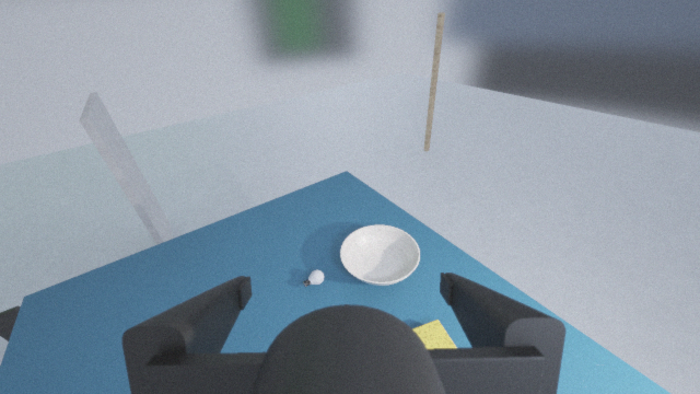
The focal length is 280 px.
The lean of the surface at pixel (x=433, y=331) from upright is 90°.
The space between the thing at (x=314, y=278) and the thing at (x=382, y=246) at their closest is 5.2 cm.
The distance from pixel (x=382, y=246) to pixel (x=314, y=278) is 18.6 cm.
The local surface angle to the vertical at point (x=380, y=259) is 90°.
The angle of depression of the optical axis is 35°.
